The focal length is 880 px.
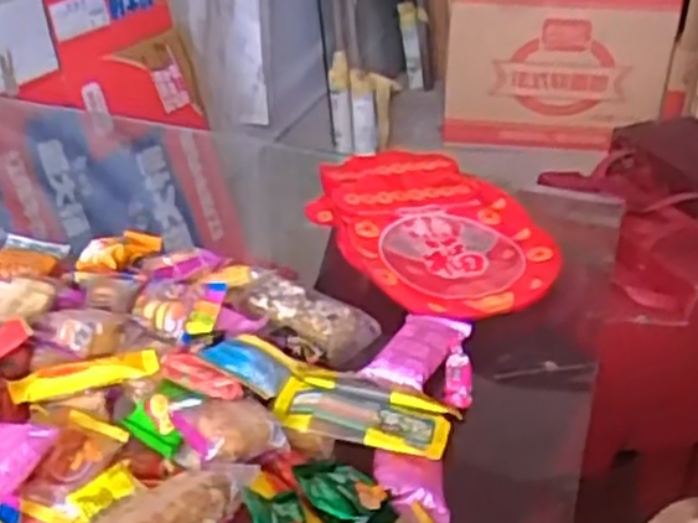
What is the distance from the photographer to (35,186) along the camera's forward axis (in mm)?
1159

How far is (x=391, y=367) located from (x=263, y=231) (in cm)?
122.9

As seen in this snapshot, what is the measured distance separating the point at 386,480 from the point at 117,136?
858mm

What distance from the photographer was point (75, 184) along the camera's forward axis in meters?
1.196

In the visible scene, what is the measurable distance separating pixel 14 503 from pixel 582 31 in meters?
1.435

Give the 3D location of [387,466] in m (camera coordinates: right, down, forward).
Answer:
(0.021, 0.110, 0.469)

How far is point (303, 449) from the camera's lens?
495mm

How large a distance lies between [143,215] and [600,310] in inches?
31.92

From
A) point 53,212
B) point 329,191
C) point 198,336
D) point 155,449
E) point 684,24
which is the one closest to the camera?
point 155,449

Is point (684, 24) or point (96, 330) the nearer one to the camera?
point (96, 330)

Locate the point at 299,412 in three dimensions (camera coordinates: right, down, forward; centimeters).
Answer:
(-2.8, 8.5, 49.8)

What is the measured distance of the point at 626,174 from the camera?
0.961 m

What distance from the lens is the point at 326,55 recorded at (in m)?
1.780

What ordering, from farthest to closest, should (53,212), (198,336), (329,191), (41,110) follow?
(53,212)
(41,110)
(329,191)
(198,336)

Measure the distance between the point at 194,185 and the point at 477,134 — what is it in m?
0.656

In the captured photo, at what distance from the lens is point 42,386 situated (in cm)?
49.8

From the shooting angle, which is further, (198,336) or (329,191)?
(329,191)

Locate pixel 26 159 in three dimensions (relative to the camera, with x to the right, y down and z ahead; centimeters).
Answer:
(-41.3, -13.1, 113.4)

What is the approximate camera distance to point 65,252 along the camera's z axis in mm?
671

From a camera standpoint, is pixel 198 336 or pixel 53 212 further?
pixel 53 212

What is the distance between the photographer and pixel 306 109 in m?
1.959

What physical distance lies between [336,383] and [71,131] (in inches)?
30.32

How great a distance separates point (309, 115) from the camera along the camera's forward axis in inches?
78.68
